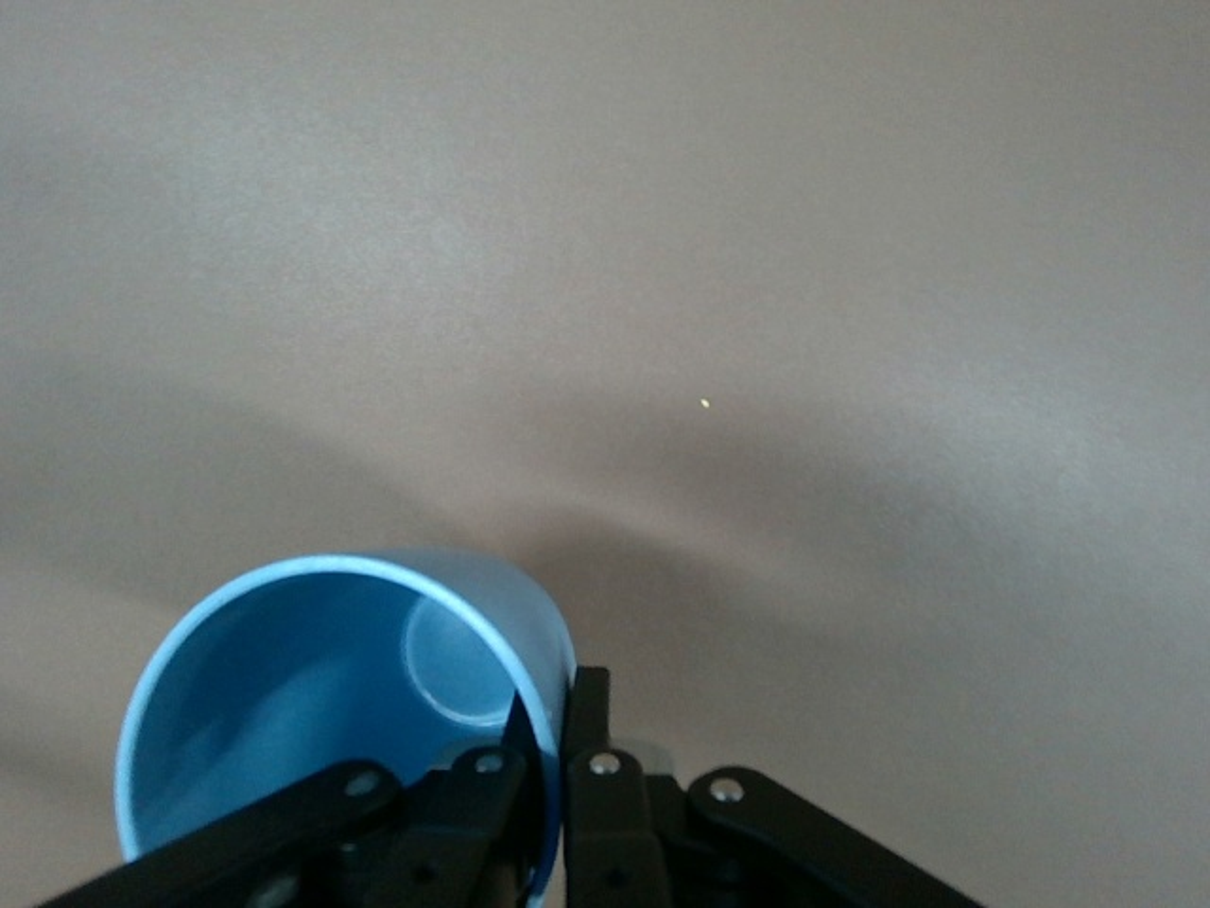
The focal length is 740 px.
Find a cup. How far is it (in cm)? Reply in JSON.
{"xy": [392, 657], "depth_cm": 21.4}
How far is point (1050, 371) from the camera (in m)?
0.262
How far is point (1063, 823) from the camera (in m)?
0.291
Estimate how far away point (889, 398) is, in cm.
26.1
